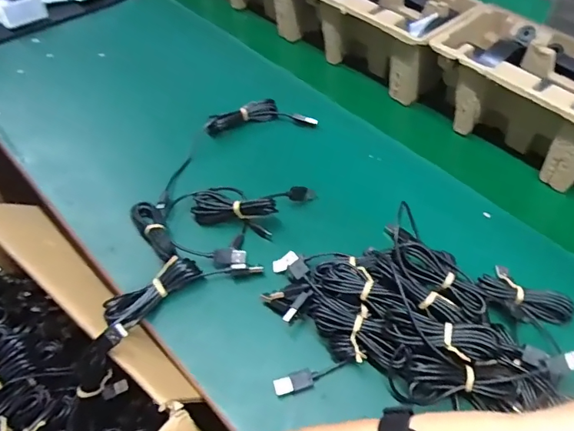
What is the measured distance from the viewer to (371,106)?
64.8 cm

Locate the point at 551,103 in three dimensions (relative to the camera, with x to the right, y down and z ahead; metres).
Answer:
(0.272, -0.115, 0.445)

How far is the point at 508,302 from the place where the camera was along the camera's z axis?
396 mm

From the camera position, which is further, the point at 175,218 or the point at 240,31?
the point at 240,31

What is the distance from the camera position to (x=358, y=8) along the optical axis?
0.573 metres

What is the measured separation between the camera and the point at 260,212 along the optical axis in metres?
0.484

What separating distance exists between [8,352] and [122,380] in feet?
0.351

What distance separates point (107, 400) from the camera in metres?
0.481

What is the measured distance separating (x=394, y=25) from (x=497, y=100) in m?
0.158

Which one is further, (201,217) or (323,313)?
(201,217)

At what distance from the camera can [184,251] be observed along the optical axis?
46.4cm

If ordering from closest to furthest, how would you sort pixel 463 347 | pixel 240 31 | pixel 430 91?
pixel 463 347 → pixel 430 91 → pixel 240 31

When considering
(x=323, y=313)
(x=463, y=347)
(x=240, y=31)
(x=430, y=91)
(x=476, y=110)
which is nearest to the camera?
(x=463, y=347)

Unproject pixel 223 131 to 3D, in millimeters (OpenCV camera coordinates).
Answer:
(-76, -103, 582)

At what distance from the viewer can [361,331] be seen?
38.7cm

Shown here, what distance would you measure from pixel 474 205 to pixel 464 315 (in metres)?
0.164

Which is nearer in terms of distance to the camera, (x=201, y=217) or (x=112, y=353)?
(x=112, y=353)

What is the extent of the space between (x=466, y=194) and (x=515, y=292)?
14.1 cm

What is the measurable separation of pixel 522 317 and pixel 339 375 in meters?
0.174

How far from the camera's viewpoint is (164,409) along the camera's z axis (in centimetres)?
36.4

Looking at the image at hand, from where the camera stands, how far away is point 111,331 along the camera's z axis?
1.296ft

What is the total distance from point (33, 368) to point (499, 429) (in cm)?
43.8

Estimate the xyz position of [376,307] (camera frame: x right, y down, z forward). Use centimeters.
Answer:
(7.9, 8.0, 39.7)
